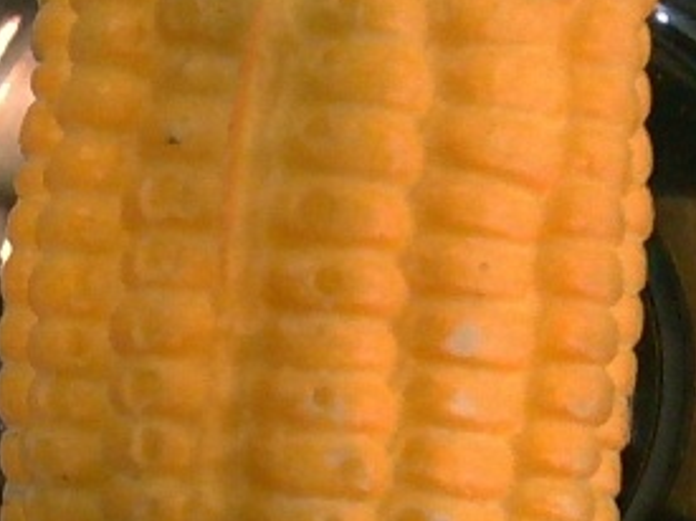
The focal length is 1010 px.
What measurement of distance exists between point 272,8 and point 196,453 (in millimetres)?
29

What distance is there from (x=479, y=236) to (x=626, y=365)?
0.051 feet

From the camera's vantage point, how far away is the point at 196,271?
6.5cm

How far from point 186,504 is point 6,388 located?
0.02m

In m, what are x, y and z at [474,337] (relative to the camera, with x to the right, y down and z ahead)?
(0.008, 0.005, 0.065)

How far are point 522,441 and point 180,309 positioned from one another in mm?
24

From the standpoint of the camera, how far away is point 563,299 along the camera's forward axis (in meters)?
0.07

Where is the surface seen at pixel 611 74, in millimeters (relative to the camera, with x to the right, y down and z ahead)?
(17, -12, 73)

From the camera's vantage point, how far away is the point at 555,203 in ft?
0.23

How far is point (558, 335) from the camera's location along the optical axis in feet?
0.23

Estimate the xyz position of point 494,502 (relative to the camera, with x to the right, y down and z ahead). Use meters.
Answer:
(0.009, 0.016, 0.066)

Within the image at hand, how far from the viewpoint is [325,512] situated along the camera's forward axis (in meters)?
0.06

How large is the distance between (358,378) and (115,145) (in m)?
0.02

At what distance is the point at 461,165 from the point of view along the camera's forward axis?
2.62 inches

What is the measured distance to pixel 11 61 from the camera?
0.691ft

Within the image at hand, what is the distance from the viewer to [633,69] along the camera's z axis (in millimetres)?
75

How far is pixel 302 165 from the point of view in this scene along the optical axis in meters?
0.07
